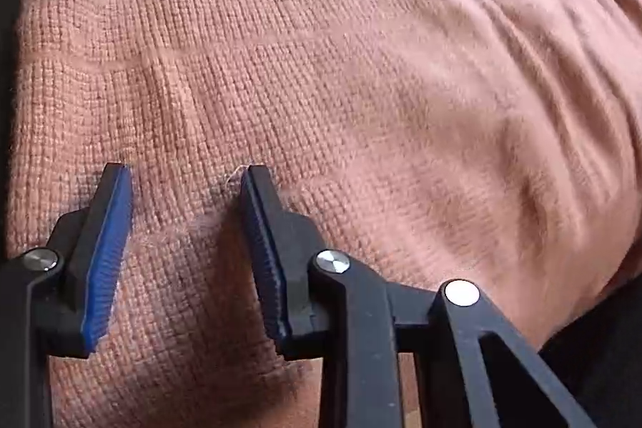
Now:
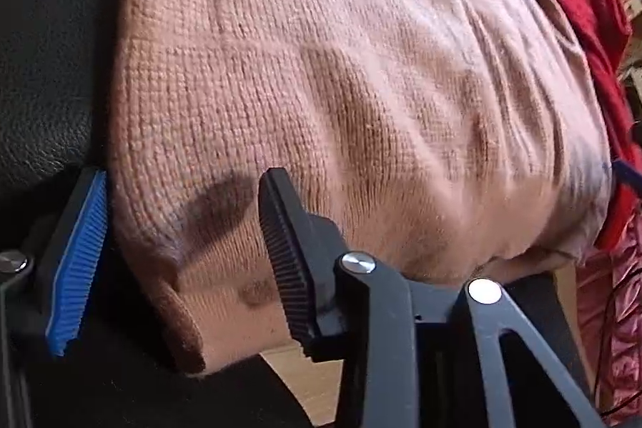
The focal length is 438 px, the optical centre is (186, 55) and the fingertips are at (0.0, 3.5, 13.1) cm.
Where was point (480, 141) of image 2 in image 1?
[533, 208]
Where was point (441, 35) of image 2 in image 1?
[462, 83]
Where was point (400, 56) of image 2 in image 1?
[407, 142]
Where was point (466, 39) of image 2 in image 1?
[497, 69]
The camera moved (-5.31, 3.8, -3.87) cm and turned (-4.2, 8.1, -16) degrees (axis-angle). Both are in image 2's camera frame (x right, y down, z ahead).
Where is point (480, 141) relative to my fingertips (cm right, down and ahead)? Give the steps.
In image 1: (533, 208)
Lens distortion: too large to triangulate
Depth by eye ~ 18.2 cm
Right of the camera ~ 14.8 cm
Down from the camera ~ 4.4 cm
Offset = (right, down, depth) - fingertips = (14.8, 4.4, 18.2) - (0.0, 3.5, 13.1) = (14.8, 0.9, 5.1) cm
Between the fingers? no
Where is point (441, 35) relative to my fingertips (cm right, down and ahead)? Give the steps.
In image 1: (462, 83)
Lens distortion: too large to triangulate
Depth by eye ~ 21.0 cm
Right of the camera ~ 13.9 cm
Down from the camera ~ -1.1 cm
Offset = (right, down, depth) - fingertips = (13.9, -1.1, 21.0) - (0.0, 3.5, 13.1) = (13.9, -4.6, 7.9) cm
Between the fingers? no
